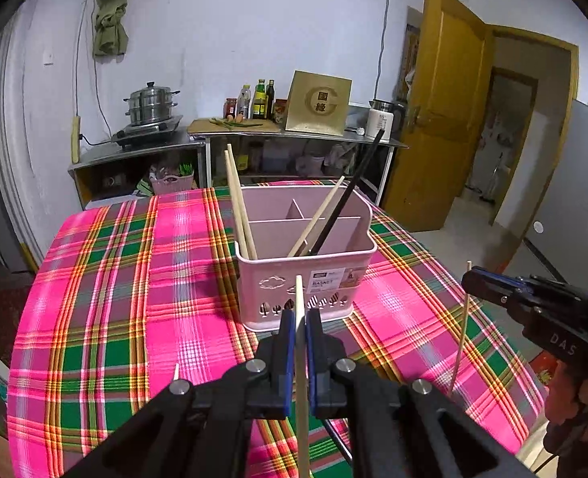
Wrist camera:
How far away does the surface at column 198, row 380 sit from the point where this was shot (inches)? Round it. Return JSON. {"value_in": 9}
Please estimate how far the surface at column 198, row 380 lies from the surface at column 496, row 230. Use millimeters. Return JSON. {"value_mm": 3279}
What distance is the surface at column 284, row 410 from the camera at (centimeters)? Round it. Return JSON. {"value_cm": 6}
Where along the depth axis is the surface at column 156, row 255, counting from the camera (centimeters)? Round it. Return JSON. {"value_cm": 36}
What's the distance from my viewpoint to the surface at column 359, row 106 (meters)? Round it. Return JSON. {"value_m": 1.31}
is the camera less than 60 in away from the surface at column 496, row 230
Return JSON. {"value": false}
